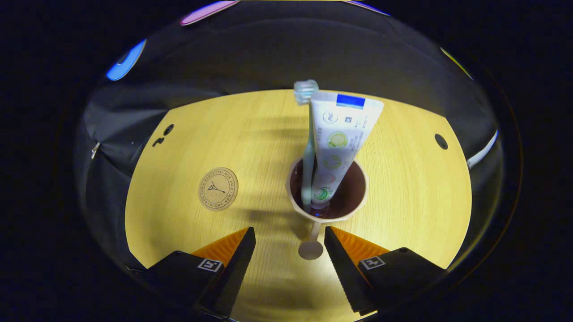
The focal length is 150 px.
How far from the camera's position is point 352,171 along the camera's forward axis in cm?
13.8

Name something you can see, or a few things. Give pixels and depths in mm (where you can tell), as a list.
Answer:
- worktop (403, 188): 188 mm
- toothbrush (307, 148)
- coaster (218, 188): 240 mm

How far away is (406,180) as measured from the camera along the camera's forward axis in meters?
0.192

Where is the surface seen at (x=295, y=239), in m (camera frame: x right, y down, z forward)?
(0.011, 0.124, 0.184)

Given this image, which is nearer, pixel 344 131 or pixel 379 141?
pixel 344 131

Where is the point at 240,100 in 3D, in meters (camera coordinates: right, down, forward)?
(-0.136, -0.210, 0.362)

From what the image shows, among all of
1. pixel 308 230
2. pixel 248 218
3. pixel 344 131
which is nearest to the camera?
pixel 344 131

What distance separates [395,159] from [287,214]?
224 mm

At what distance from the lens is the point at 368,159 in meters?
0.225

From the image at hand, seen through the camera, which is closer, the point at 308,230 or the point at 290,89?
the point at 308,230

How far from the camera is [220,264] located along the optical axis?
62mm

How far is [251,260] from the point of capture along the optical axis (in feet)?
0.567

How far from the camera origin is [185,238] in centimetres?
19.7

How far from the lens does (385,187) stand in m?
0.197

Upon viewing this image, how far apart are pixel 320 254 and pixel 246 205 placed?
15.5cm

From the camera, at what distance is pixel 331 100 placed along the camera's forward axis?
8.3 centimetres

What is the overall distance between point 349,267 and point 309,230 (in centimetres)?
12.7

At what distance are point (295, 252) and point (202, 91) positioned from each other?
0.534 m
